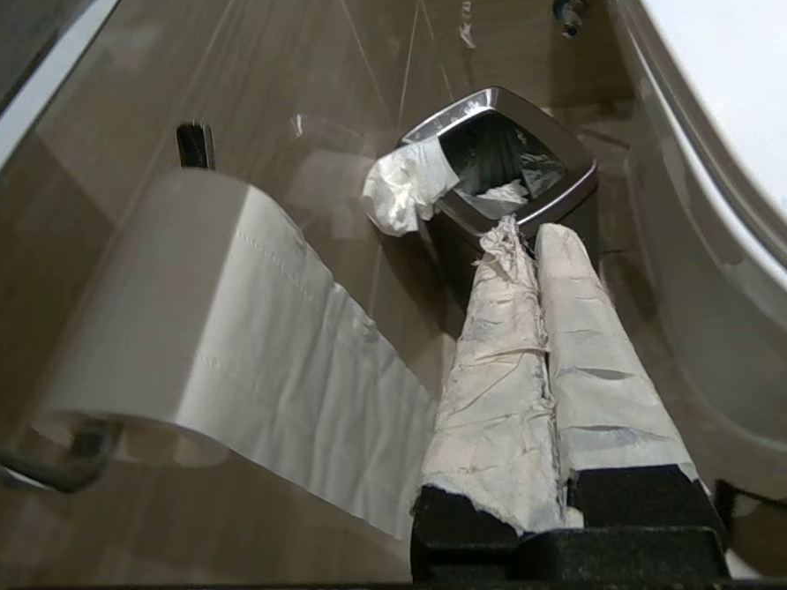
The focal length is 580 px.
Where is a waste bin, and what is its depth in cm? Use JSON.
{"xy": [505, 143], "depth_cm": 76.7}
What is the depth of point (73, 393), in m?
0.18
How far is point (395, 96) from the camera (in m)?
0.78
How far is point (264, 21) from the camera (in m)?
0.43
